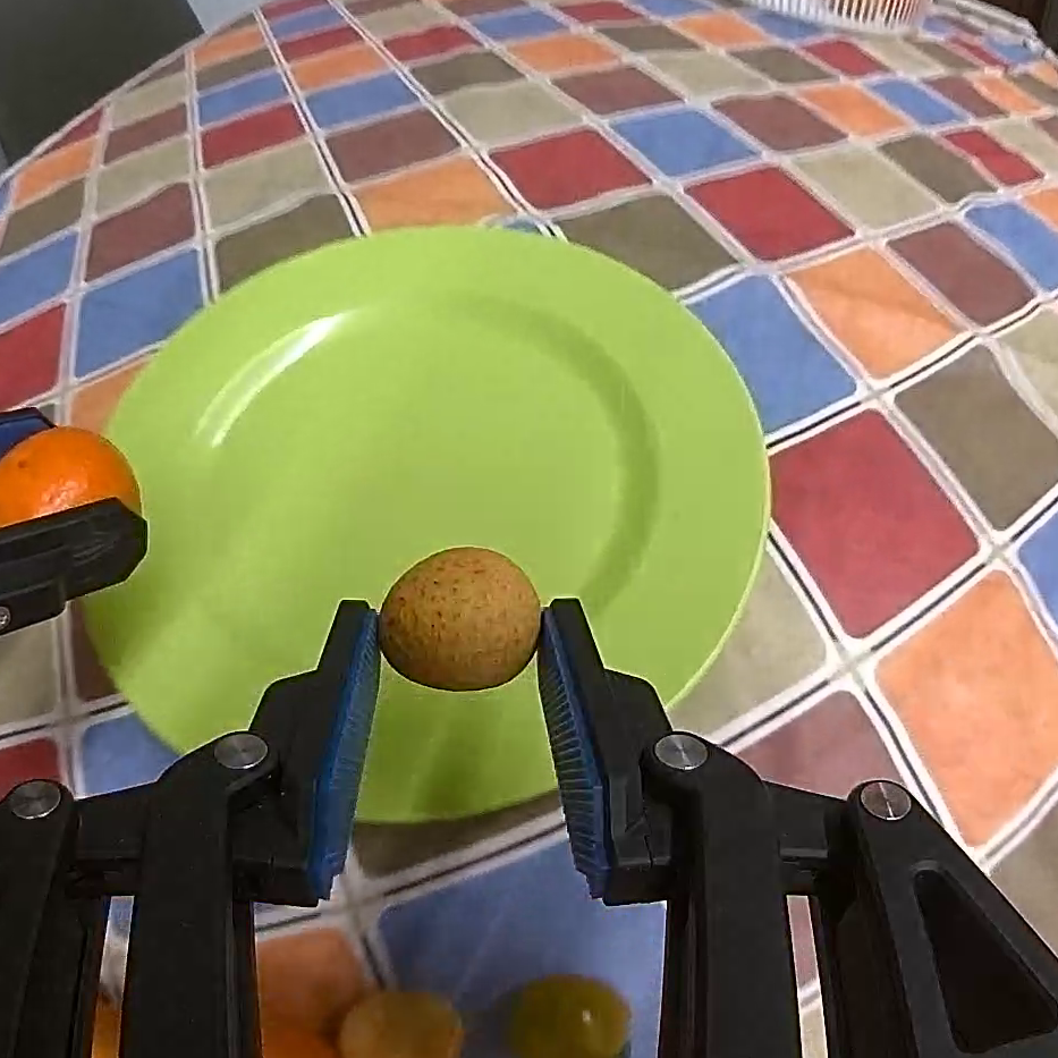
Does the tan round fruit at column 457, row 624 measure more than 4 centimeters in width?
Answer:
no
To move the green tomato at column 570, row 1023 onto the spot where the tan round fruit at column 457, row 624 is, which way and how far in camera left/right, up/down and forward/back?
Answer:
left: 2.4 centimeters; up: 9.5 centimeters; back: 0.1 centimeters
